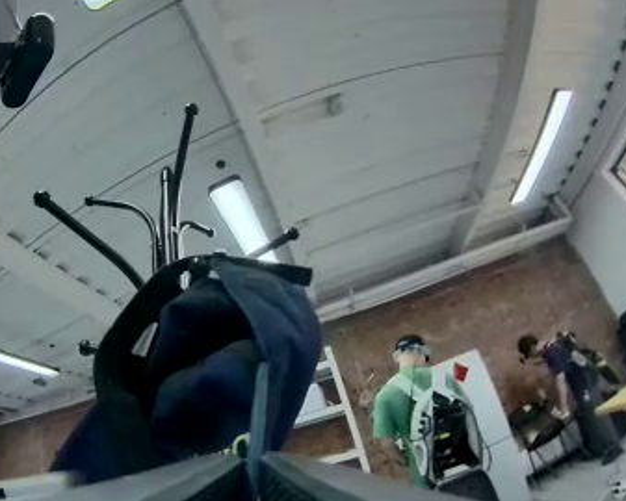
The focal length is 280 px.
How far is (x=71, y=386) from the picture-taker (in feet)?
10.15

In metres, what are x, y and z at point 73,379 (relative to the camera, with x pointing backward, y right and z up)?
(-3.028, -3.671, -1.850)

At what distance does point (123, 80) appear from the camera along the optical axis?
118.6cm

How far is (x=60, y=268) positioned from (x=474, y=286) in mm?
4439

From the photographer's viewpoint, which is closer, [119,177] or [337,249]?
[119,177]

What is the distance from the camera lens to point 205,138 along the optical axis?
1612mm

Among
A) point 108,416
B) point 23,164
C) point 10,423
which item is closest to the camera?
point 108,416

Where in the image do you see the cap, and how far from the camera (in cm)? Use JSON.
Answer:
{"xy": [195, 347], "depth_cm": 19.7}

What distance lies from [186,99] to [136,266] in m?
1.47

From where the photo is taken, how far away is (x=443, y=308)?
3.30 m

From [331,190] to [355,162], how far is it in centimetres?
28.6

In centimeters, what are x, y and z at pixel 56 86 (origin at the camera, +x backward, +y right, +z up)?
(-102.2, -120.7, 92.5)

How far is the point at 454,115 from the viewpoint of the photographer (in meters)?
2.10

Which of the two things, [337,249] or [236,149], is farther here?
[337,249]

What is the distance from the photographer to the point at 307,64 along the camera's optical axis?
150.8cm

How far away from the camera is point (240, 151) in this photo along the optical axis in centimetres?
177.2

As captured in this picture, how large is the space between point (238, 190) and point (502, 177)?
2680 millimetres

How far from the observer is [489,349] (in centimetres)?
292.9
